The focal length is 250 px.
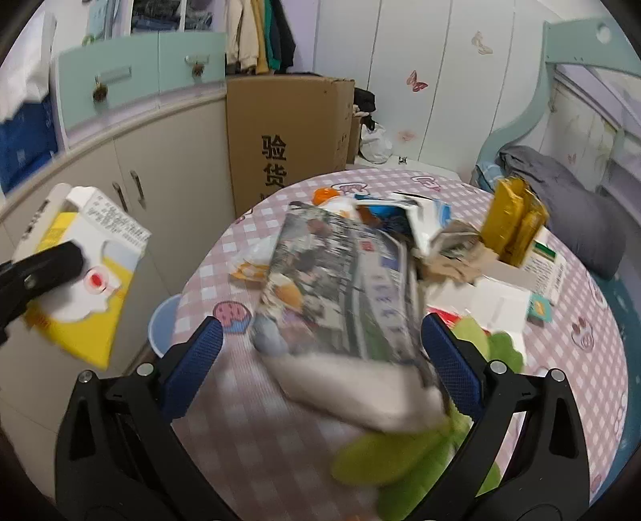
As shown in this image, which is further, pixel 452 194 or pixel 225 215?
pixel 225 215

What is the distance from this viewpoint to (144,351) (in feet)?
2.283

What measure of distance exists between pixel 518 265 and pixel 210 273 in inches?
11.24

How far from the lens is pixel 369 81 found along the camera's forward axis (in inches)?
46.72

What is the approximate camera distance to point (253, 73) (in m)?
0.963

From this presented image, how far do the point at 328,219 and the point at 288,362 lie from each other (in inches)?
3.82

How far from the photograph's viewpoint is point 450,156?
131.6 cm

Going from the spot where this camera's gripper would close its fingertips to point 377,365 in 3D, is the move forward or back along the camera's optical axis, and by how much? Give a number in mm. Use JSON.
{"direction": "back", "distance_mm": 18}

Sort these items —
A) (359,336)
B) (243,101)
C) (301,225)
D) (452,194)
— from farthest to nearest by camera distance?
(243,101) → (452,194) → (301,225) → (359,336)

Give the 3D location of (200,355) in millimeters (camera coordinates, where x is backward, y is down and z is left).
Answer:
(-86, 45, 51)

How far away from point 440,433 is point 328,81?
0.853m

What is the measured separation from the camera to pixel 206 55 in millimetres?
677

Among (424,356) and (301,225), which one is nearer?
(424,356)

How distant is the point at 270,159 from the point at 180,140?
1.178ft

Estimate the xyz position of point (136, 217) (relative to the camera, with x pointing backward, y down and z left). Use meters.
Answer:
(-0.595, -0.090, 0.566)

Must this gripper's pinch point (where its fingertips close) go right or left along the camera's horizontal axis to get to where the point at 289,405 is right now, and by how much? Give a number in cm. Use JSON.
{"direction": "left", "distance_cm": 2.0}

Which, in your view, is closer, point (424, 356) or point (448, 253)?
point (424, 356)

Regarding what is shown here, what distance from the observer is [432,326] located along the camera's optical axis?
0.097 meters

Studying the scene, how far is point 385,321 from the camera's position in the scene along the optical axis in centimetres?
13.9

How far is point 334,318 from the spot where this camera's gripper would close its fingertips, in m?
0.006

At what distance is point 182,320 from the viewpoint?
15.3 cm

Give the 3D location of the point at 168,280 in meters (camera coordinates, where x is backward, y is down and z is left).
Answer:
(-0.802, 0.127, 0.584)

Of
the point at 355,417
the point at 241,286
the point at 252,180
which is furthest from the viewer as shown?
the point at 252,180

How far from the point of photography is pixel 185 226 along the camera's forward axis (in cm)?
84.1

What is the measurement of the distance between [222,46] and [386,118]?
3.267 feet

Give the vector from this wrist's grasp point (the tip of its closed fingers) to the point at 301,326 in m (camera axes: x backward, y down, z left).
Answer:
(0.013, 0.002, 0.011)

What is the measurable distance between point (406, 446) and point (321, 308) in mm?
95
